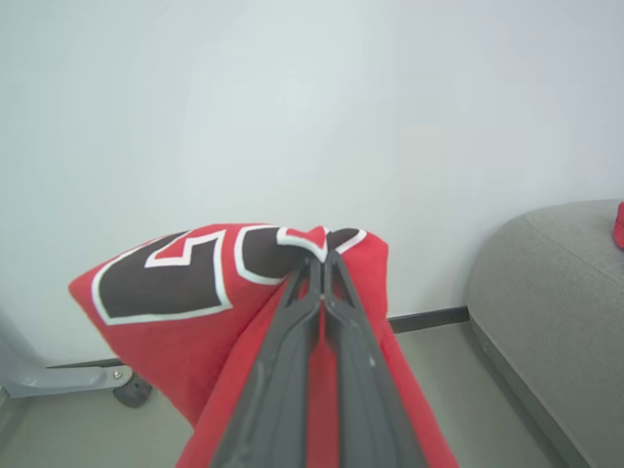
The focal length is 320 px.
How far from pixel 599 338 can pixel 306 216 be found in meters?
0.44

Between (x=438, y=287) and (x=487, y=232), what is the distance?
154 millimetres

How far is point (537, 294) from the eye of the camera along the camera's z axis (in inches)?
18.31

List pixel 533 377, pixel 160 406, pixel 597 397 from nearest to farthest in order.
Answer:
pixel 597 397 < pixel 533 377 < pixel 160 406

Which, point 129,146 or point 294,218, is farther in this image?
point 294,218

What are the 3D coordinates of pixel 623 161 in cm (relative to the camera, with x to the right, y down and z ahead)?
(63.3, -14.9, 59.4)

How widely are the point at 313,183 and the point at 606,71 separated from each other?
0.53 metres

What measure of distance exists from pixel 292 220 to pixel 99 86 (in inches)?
12.49

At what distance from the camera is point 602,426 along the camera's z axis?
14.15 inches

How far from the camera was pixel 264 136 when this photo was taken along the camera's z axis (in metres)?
0.46

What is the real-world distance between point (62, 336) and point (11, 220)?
0.23 m

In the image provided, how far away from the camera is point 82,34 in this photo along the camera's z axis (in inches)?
14.35

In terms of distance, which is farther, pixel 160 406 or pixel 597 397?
pixel 160 406

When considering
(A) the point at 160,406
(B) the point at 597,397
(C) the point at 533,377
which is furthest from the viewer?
(A) the point at 160,406

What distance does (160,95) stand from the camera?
411 mm

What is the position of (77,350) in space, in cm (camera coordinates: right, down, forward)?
(-44.4, 22.0, 57.6)

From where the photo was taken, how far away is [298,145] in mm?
475

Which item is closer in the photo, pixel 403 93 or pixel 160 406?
pixel 403 93

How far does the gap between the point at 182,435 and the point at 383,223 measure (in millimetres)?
514

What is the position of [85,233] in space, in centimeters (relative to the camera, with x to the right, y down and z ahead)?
(-34.6, -0.1, 47.7)

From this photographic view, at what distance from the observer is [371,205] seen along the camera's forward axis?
54.5 cm

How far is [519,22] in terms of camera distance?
439mm

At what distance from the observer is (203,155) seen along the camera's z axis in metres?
0.46
